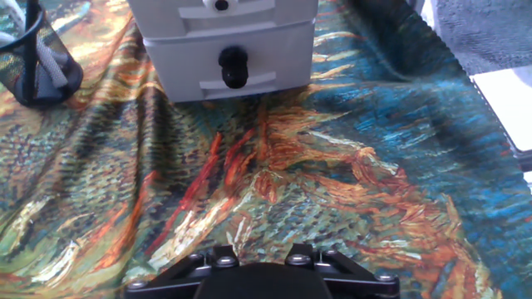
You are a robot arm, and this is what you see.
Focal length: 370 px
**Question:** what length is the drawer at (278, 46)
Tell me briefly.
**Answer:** The estimated length of the drawer at (278, 46) is 16.1 cm.

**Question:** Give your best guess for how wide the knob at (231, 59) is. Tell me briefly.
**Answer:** To fit around the knob at (231, 59), the fingers should spread 2.3 cm.

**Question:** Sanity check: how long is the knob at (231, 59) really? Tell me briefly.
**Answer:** End to end, the knob at (231, 59) spans about 4.1 cm.

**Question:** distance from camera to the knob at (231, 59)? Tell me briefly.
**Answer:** Measured from the camera, the knob at (231, 59) is 35.6 cm away.

